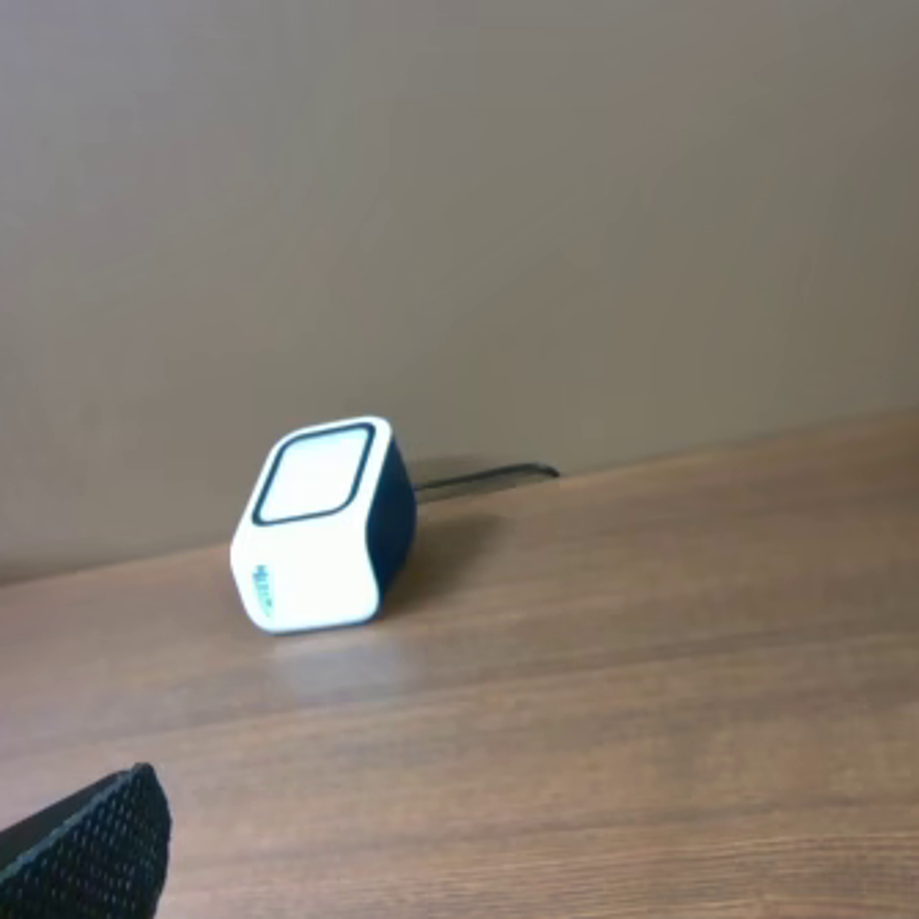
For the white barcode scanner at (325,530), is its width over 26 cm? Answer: no
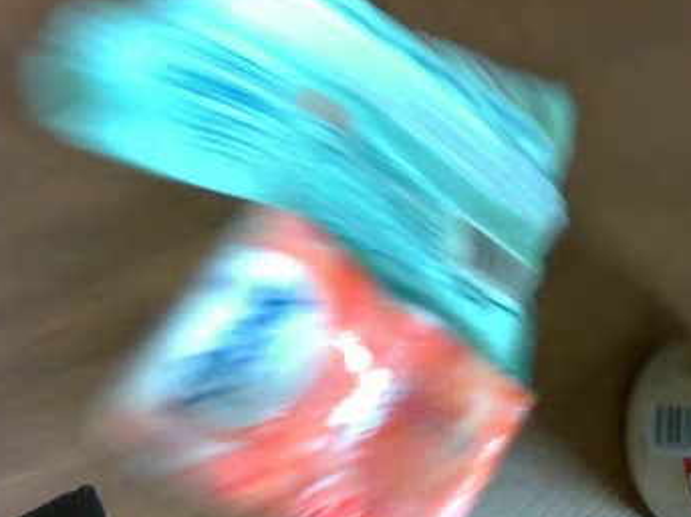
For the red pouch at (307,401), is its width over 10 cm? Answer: no
